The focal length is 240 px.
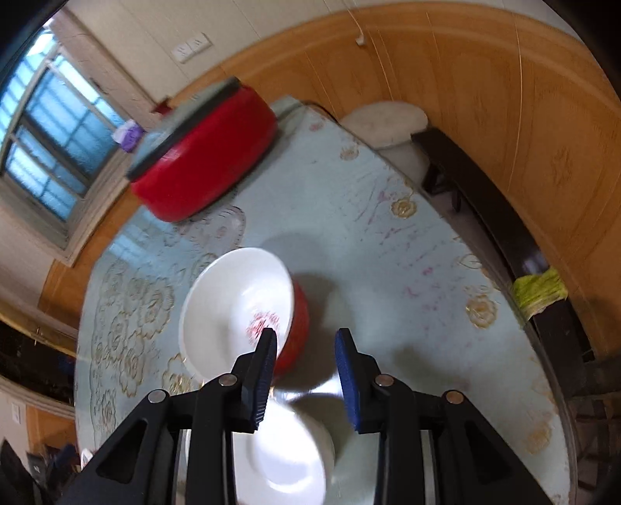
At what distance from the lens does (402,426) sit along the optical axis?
0.174 feet

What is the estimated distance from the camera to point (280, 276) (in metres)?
0.17

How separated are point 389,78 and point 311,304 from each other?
131.5cm

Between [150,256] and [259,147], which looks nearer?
[259,147]

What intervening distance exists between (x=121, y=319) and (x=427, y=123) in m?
1.22

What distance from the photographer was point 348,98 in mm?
1001

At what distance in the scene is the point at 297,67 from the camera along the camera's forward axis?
81.4cm

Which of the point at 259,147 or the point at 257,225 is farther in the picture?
the point at 259,147

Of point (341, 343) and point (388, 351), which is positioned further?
point (388, 351)

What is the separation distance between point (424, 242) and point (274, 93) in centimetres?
111.6

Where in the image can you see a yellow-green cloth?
(538,291)

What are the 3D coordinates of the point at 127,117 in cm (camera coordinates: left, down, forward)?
(89.5, -76.7, 75.4)

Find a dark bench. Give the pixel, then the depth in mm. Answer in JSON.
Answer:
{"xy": [485, 202], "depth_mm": 448}

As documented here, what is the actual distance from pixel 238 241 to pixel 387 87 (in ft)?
4.28

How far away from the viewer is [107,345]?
13.11 inches

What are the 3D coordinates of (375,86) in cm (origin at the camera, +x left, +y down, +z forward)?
(-37.9, -98.8, 96.3)

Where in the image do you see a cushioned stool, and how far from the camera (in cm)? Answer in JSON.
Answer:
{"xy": [384, 121], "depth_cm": 89.1}

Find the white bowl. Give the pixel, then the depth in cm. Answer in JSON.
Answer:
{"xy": [287, 458], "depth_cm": 13.6}

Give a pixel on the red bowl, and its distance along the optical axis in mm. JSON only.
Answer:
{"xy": [233, 303], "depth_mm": 194}

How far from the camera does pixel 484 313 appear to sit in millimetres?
130

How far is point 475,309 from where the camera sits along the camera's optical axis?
0.443ft

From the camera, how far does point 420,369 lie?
0.450 ft
